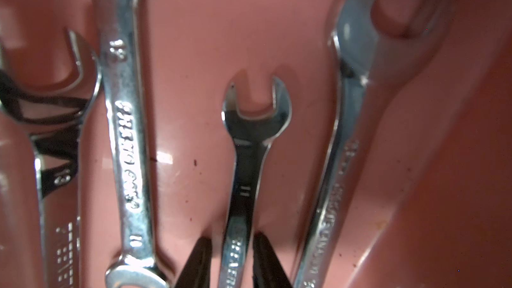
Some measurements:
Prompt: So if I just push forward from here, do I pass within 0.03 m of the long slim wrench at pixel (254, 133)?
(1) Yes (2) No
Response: (2) No

